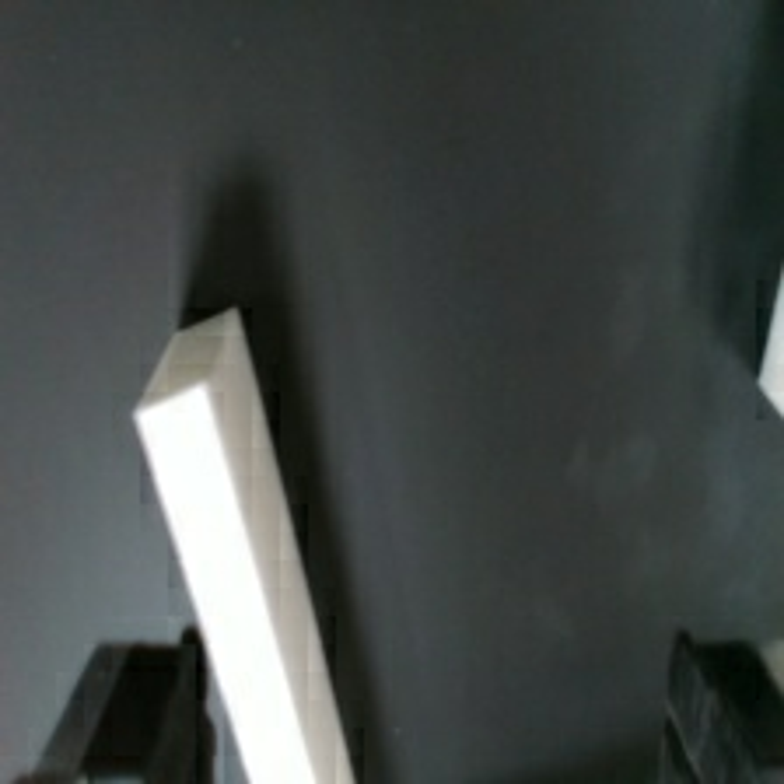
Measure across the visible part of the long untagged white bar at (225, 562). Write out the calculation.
Actual size ≈ 3.8 cm
Edges: (184, 573), (296, 545)
Apparent size = √((296 - 184)² + (573 - 545)²) = 115 px
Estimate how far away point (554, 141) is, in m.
0.156
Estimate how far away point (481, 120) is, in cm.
15.5
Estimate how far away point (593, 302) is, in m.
0.168
